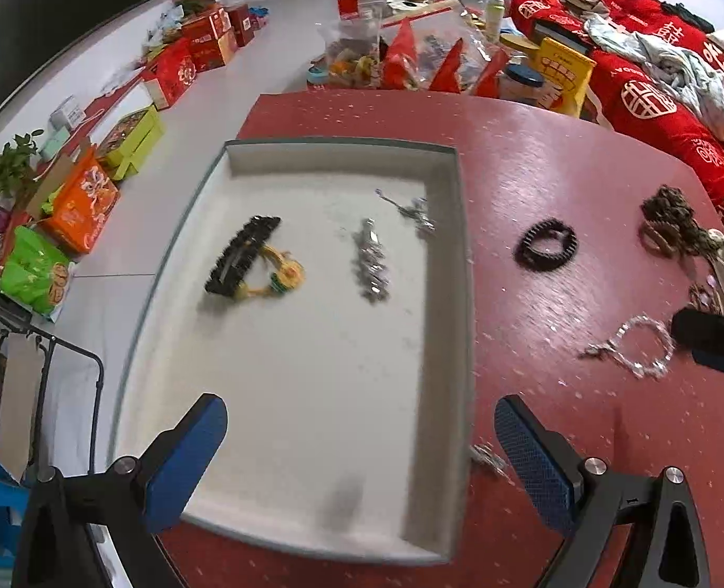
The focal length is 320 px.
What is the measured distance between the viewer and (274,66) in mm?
1580

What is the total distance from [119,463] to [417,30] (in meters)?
0.947

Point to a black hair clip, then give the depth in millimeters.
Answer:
(244, 255), 219 millimeters

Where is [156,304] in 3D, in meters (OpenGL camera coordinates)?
(-0.151, -0.007, -0.203)

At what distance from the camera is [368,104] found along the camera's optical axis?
1.112ft

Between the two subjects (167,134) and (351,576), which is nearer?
(351,576)

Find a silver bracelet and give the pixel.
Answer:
(635, 347)

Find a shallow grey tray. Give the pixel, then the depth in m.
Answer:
(462, 281), 0.206 m

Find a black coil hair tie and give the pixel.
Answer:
(546, 244)

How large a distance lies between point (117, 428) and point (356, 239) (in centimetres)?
22.0

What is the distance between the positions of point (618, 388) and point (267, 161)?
353 mm

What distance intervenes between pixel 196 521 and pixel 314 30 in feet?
9.374

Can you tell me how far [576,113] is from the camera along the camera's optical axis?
571 millimetres

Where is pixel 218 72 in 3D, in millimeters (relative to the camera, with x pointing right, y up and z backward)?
(-952, 1493, -1642)

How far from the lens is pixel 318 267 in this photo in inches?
9.04

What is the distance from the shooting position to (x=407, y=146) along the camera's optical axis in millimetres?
250

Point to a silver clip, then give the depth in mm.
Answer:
(370,263), 227 mm

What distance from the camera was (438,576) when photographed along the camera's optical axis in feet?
0.444

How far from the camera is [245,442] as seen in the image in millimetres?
175

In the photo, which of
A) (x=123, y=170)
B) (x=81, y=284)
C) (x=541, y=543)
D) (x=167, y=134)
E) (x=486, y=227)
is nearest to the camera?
(x=541, y=543)

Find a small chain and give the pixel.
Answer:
[412, 208]

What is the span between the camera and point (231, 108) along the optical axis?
135.1 centimetres

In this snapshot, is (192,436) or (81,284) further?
(81,284)
